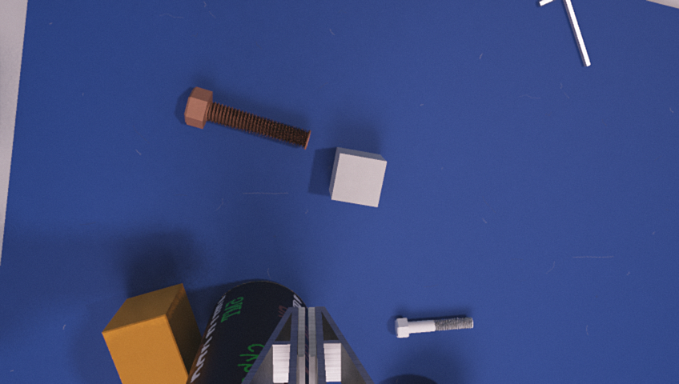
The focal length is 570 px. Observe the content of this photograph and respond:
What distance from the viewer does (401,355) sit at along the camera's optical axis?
0.303 meters

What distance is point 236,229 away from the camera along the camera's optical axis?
0.282 meters

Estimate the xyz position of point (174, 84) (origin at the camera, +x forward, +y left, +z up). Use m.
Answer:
(0.265, 0.077, 0.051)

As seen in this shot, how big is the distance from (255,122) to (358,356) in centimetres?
13.6

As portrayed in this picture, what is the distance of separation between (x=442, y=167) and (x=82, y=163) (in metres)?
0.175

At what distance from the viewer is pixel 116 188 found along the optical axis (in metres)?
0.274

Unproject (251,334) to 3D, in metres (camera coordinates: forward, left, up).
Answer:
(0.226, 0.035, -0.057)

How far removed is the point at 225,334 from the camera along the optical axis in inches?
9.12

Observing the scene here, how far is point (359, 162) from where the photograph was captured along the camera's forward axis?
25.7 centimetres

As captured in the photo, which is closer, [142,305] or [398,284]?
[142,305]

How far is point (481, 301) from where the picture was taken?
0.300 meters

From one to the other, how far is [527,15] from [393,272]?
0.142m

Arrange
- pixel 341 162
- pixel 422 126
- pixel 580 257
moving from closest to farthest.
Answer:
pixel 341 162 → pixel 422 126 → pixel 580 257

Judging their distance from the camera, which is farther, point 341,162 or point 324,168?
point 324,168

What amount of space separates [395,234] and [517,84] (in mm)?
95

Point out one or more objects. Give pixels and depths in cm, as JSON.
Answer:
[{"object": "cube", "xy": [357, 177], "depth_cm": 25.9}, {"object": "bolt", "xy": [238, 119], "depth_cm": 26.0}, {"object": "block", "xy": [154, 338], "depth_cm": 25.1}, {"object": "hex key", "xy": [574, 28], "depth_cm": 27.1}]

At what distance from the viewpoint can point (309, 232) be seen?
285 millimetres

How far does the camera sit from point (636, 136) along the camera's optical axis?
28.7 centimetres
